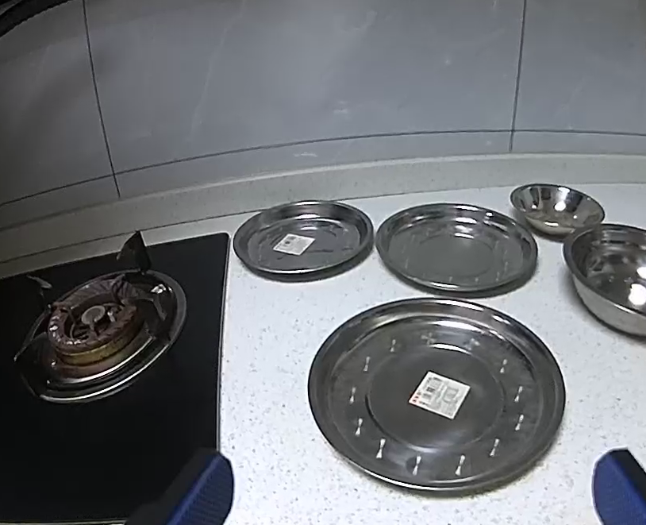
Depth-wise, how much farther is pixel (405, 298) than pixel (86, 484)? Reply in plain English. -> Roughly 16.5 centimeters.
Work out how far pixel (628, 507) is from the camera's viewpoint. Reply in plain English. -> Roughly 7.5 centimeters from the viewpoint.
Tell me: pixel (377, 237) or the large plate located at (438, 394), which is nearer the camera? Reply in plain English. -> Pretty sure it's the large plate located at (438, 394).
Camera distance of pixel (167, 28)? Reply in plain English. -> About 54.1 centimeters.
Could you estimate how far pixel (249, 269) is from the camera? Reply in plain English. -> Approximately 55.9 centimeters.
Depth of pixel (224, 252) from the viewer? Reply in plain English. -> Around 58.5 centimeters.
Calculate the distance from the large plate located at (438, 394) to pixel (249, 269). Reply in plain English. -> 27.3 centimeters
